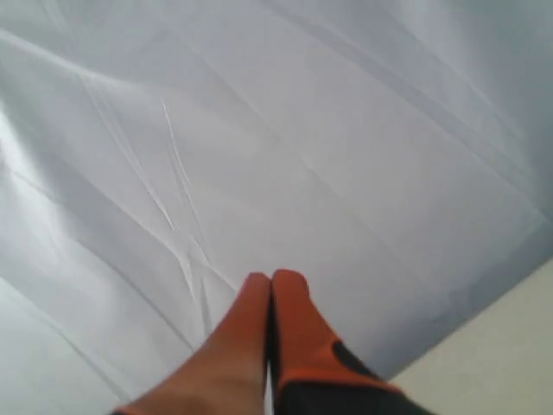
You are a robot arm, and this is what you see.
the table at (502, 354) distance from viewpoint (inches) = 22.8
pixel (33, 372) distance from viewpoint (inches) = 31.8
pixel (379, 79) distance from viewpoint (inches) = 27.2
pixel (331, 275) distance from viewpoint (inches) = 29.1
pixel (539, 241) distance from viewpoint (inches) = 28.1
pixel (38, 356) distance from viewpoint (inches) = 31.6
